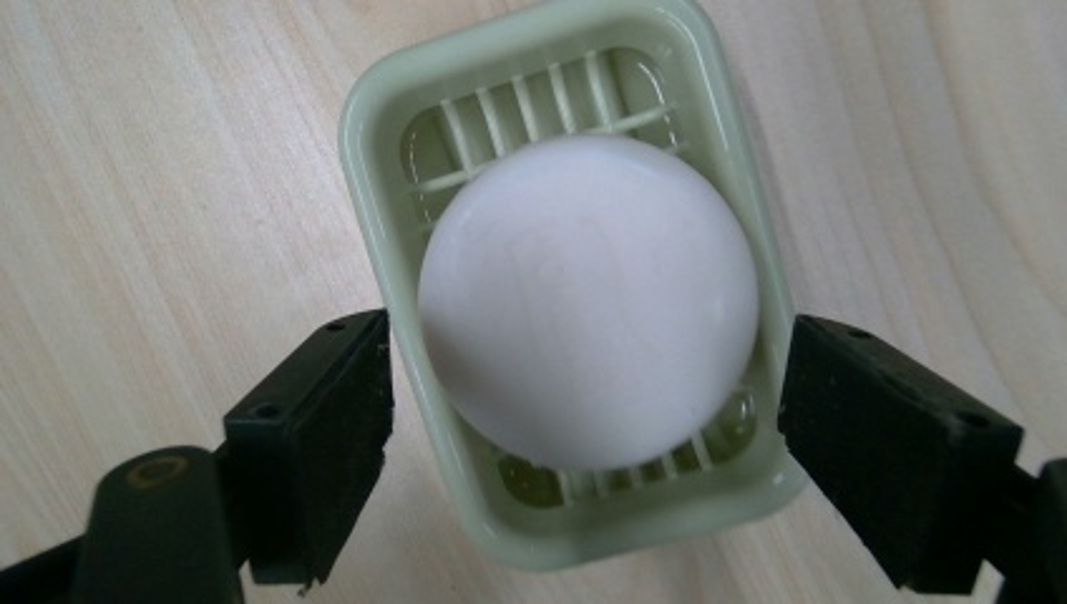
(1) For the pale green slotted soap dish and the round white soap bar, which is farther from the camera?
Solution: The pale green slotted soap dish
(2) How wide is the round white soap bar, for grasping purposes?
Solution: Around 62 millimetres
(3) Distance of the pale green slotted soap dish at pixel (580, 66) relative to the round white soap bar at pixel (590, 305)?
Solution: Around 68 millimetres
